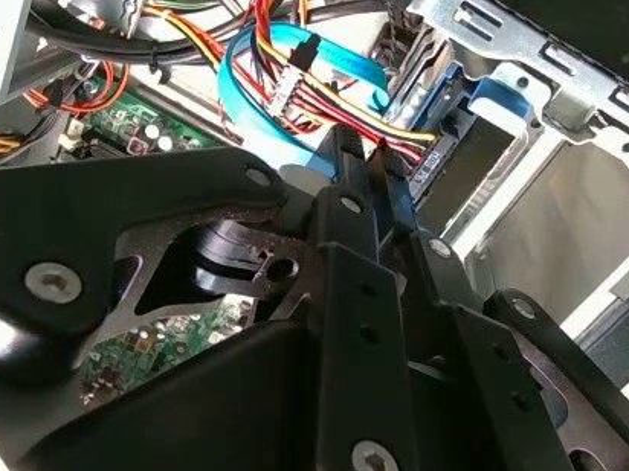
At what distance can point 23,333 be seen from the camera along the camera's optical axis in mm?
66

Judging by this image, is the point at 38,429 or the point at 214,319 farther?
the point at 214,319

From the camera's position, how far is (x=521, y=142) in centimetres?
17.8

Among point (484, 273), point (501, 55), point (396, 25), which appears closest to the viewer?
point (501, 55)

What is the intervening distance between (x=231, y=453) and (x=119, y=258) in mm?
34

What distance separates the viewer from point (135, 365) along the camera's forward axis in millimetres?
436

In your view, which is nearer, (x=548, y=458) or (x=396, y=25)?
(x=548, y=458)

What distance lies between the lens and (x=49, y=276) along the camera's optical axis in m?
0.072

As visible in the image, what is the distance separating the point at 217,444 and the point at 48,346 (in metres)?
0.022

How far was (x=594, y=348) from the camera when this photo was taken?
183mm

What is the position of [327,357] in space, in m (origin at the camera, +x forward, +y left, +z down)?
(0.077, -0.002, 0.015)

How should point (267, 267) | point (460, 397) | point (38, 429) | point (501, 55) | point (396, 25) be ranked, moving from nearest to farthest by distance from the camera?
point (38, 429) < point (460, 397) < point (267, 267) < point (501, 55) < point (396, 25)

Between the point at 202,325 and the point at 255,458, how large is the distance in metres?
0.350

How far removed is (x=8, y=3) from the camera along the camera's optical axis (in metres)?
0.172

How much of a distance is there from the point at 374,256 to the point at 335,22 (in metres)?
0.219

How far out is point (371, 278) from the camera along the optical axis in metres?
0.098

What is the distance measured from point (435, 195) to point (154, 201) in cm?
11.6

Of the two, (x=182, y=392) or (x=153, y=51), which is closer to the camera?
(x=182, y=392)

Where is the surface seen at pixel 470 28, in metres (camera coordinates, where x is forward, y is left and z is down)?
(0.149, -0.039, -0.052)

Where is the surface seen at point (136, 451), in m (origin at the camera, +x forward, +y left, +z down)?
(0.062, 0.018, 0.022)

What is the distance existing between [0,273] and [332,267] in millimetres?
47

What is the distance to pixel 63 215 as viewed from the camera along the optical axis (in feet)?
0.267

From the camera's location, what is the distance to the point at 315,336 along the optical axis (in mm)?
84
